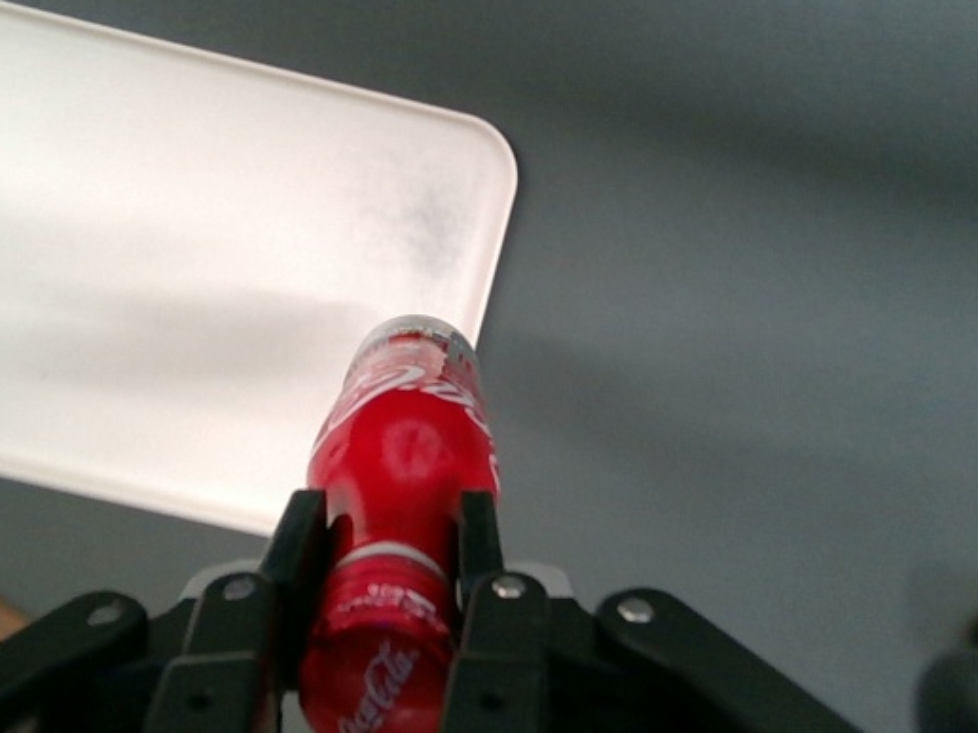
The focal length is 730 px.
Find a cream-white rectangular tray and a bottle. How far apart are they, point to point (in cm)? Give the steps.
Cream-white rectangular tray: pixel (108, 252), depth: about 42.2 cm
Bottle: pixel (404, 442), depth: about 17.4 cm
Offset in the image plane: about 18.8 cm
Depth offset = 42.2 - 17.4 = 24.8 cm
Straight-line distance = sqrt(offset in the image plane^2 + depth offset^2) = sqrt(18.8^2 + 24.8^2) = 31.1 cm
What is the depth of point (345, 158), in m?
0.415
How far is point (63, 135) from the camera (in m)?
0.411
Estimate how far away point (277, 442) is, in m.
0.440
